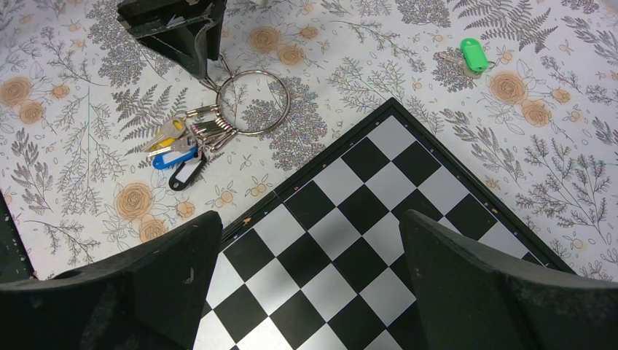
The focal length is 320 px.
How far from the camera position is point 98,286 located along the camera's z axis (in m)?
0.066

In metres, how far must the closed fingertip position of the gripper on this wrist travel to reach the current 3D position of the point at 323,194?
0.153

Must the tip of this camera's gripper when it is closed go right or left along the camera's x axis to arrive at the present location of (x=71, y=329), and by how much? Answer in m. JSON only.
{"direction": "left", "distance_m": 0.044}

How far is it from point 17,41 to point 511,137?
601 mm

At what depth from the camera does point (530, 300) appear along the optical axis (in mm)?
61

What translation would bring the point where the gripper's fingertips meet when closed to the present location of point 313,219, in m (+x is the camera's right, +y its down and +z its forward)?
(0.002, 0.020, 0.146)

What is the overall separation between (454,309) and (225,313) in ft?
0.750

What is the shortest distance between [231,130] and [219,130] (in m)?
0.013

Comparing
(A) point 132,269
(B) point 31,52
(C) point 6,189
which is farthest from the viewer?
(B) point 31,52

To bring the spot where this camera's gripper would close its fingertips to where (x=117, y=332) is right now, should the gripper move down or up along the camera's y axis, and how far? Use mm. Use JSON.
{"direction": "down", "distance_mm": 17}

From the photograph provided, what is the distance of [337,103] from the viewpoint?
0.353m

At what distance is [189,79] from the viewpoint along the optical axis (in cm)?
36.9

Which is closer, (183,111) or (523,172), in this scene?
(523,172)

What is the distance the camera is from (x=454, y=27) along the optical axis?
37.8 centimetres

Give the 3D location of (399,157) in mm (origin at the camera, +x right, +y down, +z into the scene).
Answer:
(86, -20, 310)

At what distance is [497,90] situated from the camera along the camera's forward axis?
35.1 centimetres

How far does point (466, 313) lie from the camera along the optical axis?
87 millimetres

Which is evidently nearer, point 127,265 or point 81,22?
point 127,265

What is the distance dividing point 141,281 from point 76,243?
0.309m

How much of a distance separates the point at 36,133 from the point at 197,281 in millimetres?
371

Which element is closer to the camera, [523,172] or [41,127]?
[523,172]

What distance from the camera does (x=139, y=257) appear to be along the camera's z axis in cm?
8.9

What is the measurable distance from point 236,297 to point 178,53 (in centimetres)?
24.2

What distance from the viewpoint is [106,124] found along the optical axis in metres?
0.355

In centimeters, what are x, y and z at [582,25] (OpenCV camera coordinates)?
(32.4, -18.3, 37.3)

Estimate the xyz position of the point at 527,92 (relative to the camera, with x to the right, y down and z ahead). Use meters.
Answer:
(0.241, -0.096, 0.349)

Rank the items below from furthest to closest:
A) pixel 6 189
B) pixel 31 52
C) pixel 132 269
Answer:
pixel 31 52 → pixel 6 189 → pixel 132 269
